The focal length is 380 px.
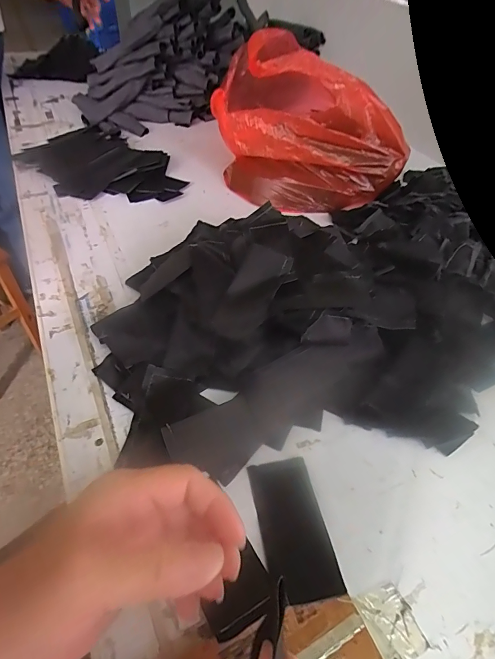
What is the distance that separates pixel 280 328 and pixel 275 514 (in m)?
0.180

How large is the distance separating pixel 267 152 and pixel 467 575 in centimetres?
64.0

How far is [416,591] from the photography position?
30.6 centimetres

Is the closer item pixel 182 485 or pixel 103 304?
pixel 182 485

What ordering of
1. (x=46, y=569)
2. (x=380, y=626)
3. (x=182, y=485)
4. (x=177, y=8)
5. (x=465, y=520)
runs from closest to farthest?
(x=46, y=569), (x=182, y=485), (x=380, y=626), (x=465, y=520), (x=177, y=8)

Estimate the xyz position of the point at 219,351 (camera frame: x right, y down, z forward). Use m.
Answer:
(-0.031, 0.024, 0.417)

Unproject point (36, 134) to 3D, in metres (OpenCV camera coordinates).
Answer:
(-0.472, -0.438, 0.858)

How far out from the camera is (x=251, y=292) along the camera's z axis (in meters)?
0.426

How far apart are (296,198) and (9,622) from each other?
0.668m

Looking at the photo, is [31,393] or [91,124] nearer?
[91,124]

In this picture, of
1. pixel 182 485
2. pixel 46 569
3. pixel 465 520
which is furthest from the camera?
pixel 465 520

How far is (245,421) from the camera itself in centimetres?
39.2

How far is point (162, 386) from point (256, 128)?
0.475 meters

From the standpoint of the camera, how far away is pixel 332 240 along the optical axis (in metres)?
0.467

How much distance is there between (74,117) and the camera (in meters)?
0.896

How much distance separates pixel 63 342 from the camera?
0.460 m

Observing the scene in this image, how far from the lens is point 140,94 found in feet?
3.011

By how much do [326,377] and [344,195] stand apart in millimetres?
394

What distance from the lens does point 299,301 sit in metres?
0.404

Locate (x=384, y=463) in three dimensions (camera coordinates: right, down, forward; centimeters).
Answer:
(13.5, 13.2, 37.7)

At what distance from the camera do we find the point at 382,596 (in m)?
0.302

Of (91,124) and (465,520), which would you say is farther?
(91,124)

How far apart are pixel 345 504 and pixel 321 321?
179 mm
